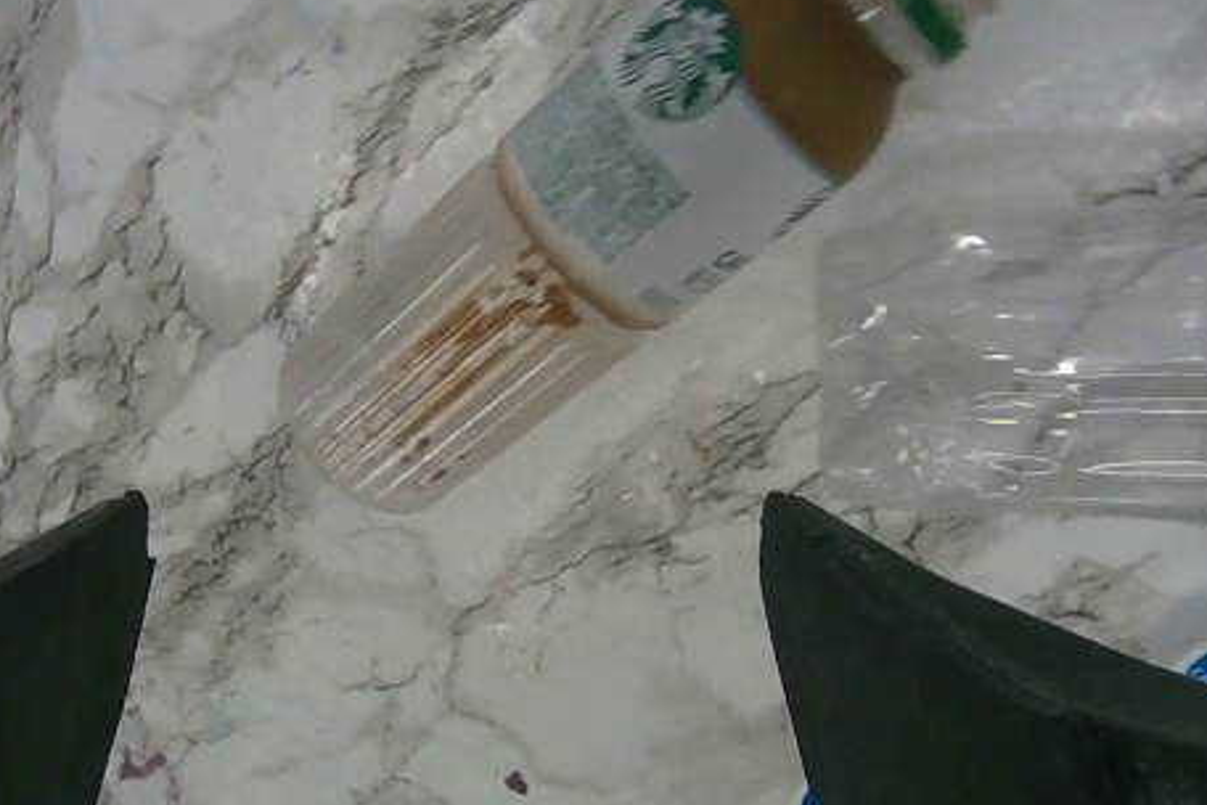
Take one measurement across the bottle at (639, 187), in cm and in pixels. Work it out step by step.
True span: about 5.0 cm
Endpoints: (557, 89), (720, 284)
Span in pixels = sqrt((720 - 557)^2 + (284 - 89)^2) = 254 px
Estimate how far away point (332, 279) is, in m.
0.277
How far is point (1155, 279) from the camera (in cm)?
22.2
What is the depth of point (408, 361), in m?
0.221
